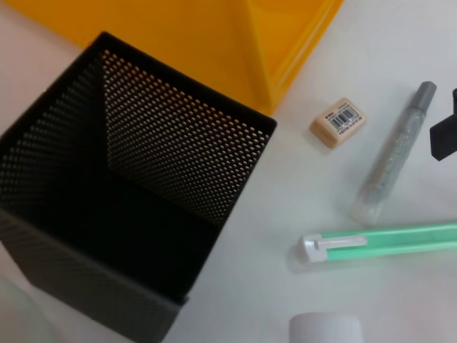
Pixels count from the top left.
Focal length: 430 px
From this vantage point, how far off is the silver-grey rod at (x=396, y=153)?
(1) 29 cm (2) 20 cm
=> 1
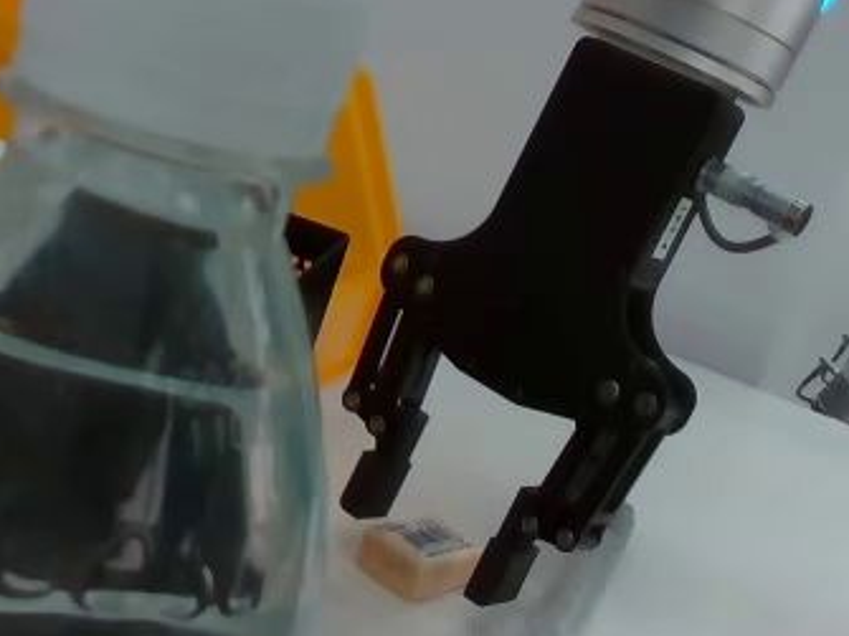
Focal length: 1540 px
From this vantage point, how far off is the eraser at (x=414, y=556)?
(1) 44 cm (2) 63 cm
=> 1
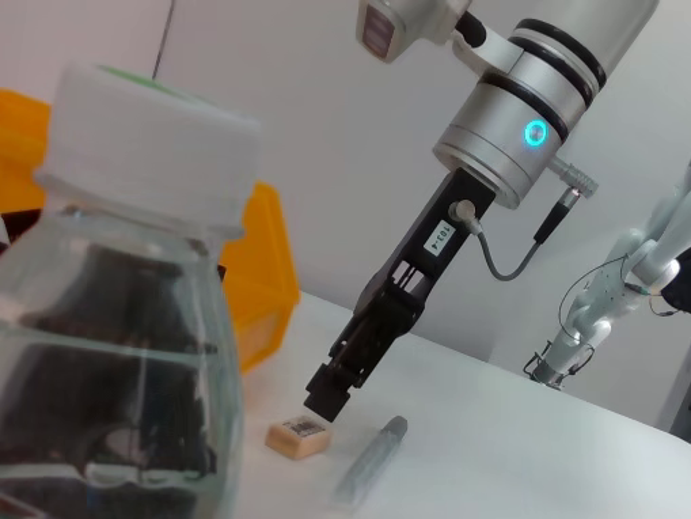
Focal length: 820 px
From this vantage point, how far off is the eraser at (x=296, y=435)?
(1) 97 cm (2) 44 cm
=> 2
